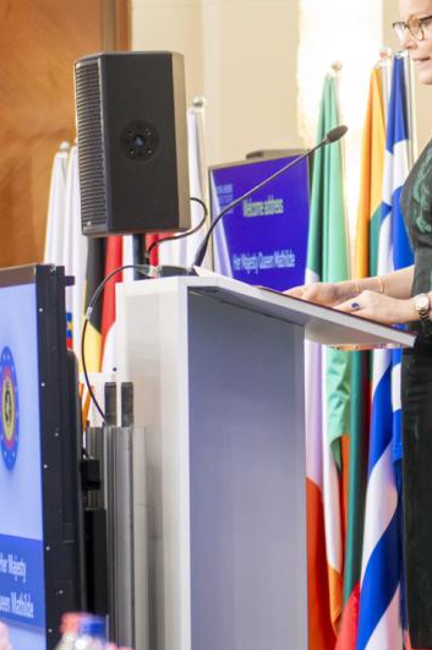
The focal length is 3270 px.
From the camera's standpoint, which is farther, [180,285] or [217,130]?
[217,130]

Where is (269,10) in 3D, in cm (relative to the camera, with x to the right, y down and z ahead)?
(19, -114, 1184)

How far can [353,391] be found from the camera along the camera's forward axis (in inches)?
352

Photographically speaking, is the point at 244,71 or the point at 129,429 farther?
the point at 244,71

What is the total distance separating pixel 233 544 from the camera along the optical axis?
5.67 m

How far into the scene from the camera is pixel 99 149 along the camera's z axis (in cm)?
620

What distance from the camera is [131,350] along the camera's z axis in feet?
18.5

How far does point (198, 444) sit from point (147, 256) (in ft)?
2.86

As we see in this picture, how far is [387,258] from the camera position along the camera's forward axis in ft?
29.0

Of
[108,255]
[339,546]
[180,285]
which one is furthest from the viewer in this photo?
[108,255]

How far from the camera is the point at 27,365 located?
17.9 feet

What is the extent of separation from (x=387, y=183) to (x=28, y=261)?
352 cm

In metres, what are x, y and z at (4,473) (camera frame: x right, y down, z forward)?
(-0.37, 0.26, 5.72)

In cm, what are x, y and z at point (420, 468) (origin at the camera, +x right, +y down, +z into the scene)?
(38, 27, 606)

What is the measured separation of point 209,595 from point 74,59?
271 inches

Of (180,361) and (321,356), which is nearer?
(180,361)

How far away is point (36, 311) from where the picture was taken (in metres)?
5.42

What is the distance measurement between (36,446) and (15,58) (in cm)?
705

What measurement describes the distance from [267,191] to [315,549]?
1.22 m

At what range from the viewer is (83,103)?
6277 millimetres

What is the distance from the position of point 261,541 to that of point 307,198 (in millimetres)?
4040

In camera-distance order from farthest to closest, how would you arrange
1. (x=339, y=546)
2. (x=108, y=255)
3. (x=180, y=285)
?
1. (x=108, y=255)
2. (x=339, y=546)
3. (x=180, y=285)

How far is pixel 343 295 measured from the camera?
20.6 ft
